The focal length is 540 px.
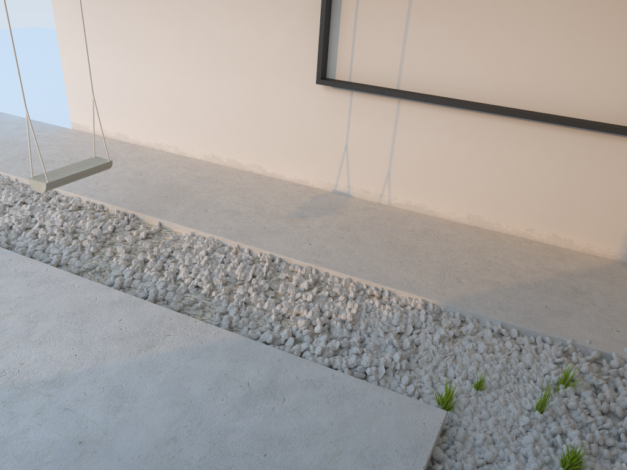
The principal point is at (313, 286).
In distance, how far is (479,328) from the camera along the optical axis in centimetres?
266

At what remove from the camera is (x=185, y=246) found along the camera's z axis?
10.4 ft

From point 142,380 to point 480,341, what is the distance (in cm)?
151

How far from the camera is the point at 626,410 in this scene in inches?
86.0

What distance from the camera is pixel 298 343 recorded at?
2.47 metres

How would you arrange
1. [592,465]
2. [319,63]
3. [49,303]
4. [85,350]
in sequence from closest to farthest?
[592,465]
[85,350]
[49,303]
[319,63]

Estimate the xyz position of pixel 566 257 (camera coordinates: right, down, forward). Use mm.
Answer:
(1546, -172, 3302)

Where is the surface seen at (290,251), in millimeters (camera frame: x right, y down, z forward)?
(-133, -202, 3130)

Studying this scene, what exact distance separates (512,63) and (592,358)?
1726mm

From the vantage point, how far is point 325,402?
6.52ft

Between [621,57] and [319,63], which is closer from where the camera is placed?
[621,57]

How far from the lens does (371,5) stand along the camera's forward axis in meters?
3.28

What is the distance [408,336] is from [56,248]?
6.49 feet

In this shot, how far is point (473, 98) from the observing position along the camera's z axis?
128 inches

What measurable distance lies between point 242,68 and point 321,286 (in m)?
1.91

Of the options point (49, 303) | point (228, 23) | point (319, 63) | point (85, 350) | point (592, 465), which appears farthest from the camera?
point (228, 23)

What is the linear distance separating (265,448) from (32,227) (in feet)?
7.61

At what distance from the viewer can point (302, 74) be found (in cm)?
369

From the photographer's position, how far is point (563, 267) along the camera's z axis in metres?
3.19

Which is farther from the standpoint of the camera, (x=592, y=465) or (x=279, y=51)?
(x=279, y=51)

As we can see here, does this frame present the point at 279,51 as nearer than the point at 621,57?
No

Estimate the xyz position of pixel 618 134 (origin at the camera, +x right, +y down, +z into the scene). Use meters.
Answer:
(1.65, -0.82, 2.93)

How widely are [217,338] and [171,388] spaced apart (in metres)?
0.34
